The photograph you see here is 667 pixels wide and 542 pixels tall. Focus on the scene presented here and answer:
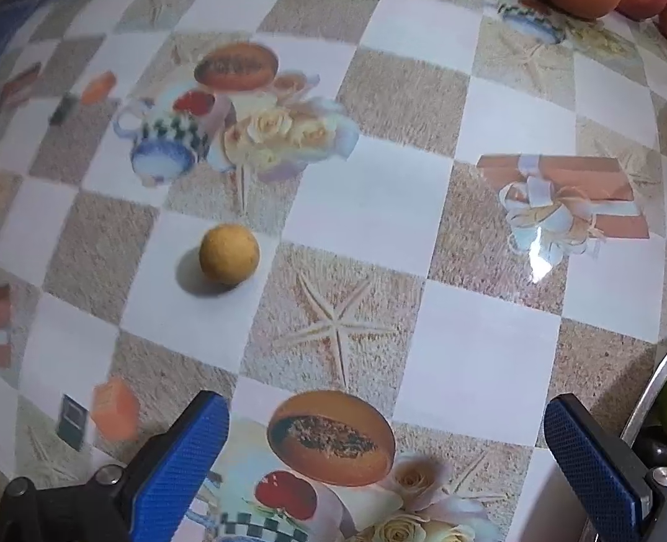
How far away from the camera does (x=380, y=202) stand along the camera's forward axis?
0.17 meters

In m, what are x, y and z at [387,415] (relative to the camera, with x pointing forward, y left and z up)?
(0.147, -0.021, -0.059)

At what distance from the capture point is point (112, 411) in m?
0.15

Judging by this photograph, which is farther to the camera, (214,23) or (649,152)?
(214,23)

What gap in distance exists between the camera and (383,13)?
199 millimetres

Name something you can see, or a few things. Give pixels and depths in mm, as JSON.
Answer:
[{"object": "tan round fruit", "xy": [228, 255], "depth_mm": 146}, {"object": "bowl", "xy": [649, 386], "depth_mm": 109}]

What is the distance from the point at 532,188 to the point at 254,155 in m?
0.14

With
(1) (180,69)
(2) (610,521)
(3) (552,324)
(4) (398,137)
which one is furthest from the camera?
(1) (180,69)

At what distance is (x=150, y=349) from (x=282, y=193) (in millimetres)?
95

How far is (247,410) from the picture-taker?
151 mm

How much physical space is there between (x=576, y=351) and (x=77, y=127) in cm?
31.4

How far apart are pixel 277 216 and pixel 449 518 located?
0.15 meters

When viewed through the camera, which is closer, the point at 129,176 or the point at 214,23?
the point at 129,176

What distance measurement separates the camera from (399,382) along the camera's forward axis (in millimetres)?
150

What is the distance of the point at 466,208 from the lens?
0.17m

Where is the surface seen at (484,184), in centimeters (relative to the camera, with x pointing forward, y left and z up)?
(16.8, -7.1, 4.2)

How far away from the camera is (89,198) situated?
0.18 m

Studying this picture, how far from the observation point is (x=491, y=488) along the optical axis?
0.444 ft
